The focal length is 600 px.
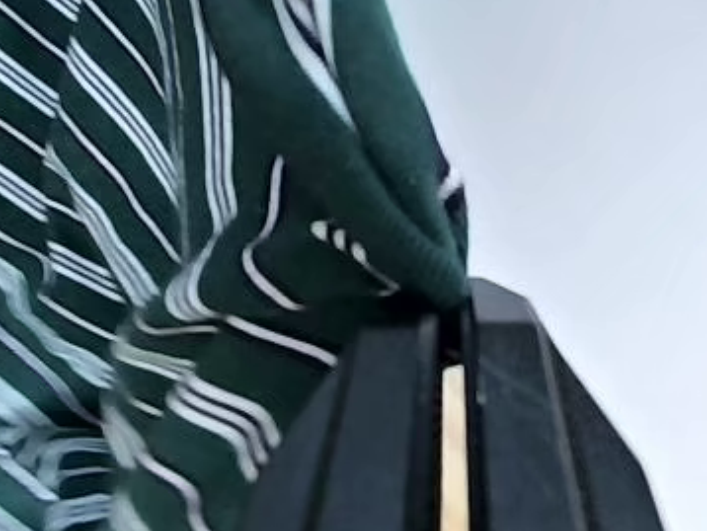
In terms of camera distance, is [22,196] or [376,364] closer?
[376,364]

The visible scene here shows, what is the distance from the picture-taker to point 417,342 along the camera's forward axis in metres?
0.08

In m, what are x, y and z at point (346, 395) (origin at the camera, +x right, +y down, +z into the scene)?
(-0.001, 0.015, 0.071)

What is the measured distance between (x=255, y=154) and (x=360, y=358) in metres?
0.06

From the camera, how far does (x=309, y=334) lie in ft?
0.37

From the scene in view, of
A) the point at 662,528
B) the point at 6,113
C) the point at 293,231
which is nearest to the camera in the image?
the point at 662,528

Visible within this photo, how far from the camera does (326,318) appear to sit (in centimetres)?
11.0

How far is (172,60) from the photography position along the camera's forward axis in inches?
6.65

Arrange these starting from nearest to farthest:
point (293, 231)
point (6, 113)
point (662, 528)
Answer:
point (662, 528) → point (293, 231) → point (6, 113)

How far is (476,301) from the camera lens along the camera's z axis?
81 millimetres

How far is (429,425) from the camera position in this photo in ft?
0.22

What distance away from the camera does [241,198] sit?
0.12 metres

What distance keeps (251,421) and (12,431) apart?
172mm

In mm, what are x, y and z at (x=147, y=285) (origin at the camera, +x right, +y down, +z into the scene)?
(-68, 6, 205)

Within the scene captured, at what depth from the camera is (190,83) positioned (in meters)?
0.14

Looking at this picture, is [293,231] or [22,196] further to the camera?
[22,196]

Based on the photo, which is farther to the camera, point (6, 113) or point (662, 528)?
point (6, 113)

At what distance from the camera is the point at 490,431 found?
65mm

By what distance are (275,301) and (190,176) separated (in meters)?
0.05

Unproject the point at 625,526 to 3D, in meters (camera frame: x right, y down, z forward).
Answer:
(0.027, 0.026, 0.058)

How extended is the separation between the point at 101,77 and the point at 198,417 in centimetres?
13.2

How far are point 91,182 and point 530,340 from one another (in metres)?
0.18

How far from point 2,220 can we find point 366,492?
225mm
